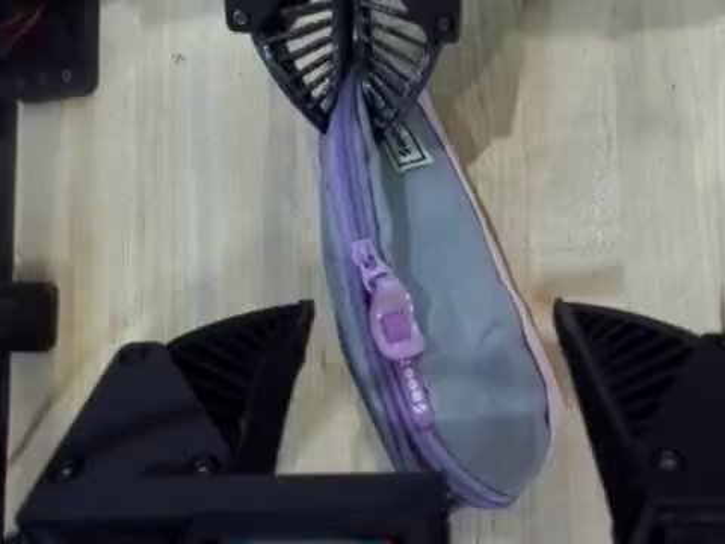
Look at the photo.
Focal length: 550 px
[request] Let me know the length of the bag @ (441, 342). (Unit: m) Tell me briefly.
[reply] Estimated 0.172 metres.
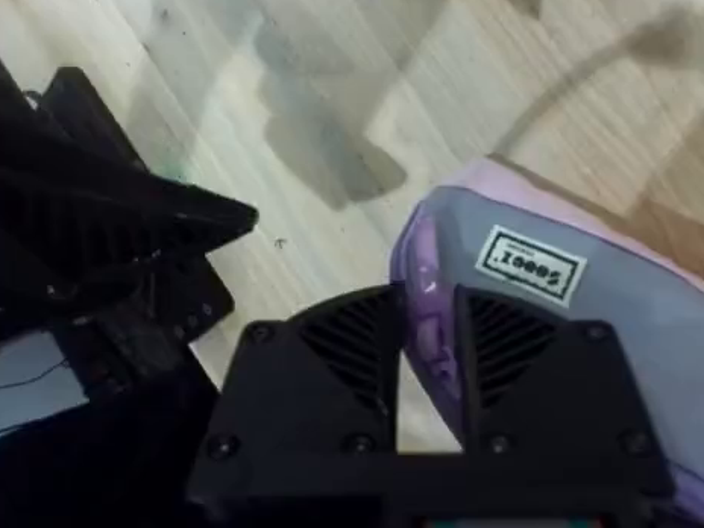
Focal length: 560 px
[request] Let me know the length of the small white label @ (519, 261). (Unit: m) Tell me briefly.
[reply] Estimated 0.040 metres.
